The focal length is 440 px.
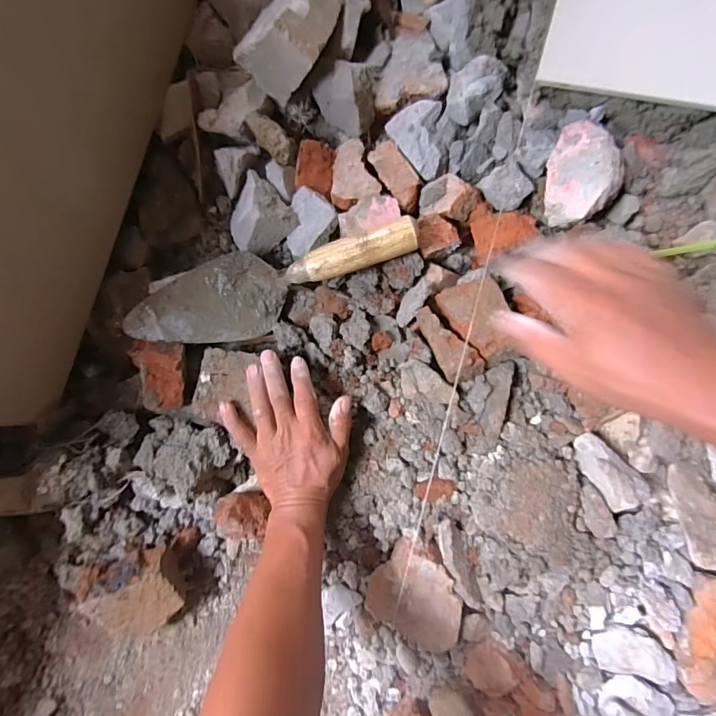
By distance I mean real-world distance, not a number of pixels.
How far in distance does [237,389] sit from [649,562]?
42.2 centimetres

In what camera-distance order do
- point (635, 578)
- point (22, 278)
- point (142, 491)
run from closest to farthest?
point (635, 578)
point (142, 491)
point (22, 278)

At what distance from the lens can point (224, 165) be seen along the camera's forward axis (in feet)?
1.527

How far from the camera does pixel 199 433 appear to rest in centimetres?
44.0

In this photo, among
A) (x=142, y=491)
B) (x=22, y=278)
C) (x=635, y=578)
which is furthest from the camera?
(x=22, y=278)

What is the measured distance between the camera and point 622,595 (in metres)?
0.403

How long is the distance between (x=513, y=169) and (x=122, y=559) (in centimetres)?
56.0

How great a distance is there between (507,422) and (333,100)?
0.375 m

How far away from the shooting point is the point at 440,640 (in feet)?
1.355

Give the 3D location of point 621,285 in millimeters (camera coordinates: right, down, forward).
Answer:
(152, -42, 253)

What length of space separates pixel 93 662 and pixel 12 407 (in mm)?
388

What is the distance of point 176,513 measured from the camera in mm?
468

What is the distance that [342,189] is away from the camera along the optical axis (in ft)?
1.523

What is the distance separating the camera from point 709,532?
39.5 centimetres

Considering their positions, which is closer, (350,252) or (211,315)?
(350,252)

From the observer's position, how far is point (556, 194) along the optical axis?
1.400ft

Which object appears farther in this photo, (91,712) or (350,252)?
(91,712)

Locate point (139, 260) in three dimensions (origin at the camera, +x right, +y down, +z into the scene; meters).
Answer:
(-0.254, -0.113, 0.508)

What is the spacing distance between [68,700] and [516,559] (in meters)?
0.499

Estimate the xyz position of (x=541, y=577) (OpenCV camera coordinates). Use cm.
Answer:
(17.6, 21.0, 41.9)

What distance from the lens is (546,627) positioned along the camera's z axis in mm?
414

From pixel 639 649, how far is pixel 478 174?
47.9cm
